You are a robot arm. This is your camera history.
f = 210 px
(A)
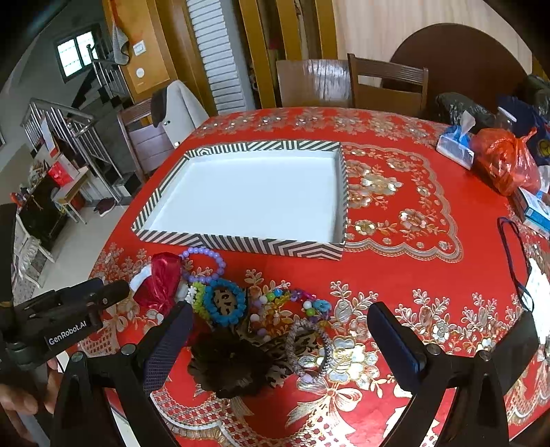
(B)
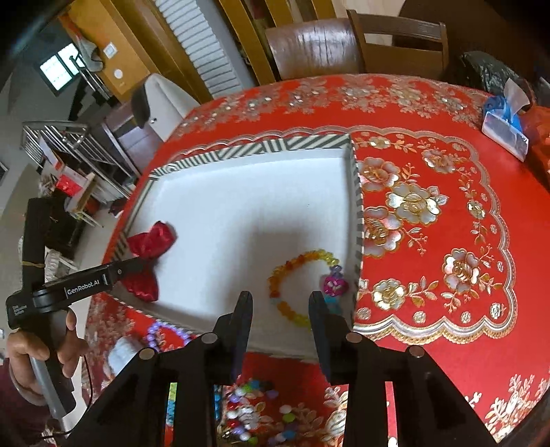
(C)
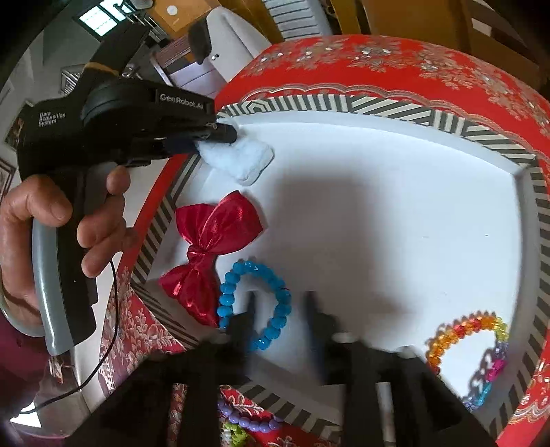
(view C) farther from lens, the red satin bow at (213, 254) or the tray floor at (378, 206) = red satin bow
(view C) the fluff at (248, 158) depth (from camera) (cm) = 17.2
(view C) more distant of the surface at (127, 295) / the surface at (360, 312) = surface at (127, 295)
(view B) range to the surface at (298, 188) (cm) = 23.8
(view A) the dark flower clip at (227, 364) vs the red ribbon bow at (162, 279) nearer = dark flower clip
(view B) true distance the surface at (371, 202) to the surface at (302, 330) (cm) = 14.6
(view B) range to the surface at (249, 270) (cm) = 21.1
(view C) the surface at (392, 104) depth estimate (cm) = 12.3
